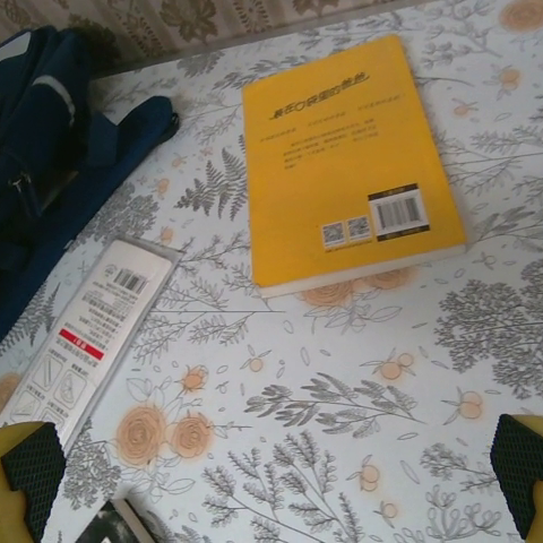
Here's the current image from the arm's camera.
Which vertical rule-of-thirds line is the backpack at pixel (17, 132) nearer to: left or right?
Left
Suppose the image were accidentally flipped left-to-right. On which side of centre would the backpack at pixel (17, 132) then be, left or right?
Right
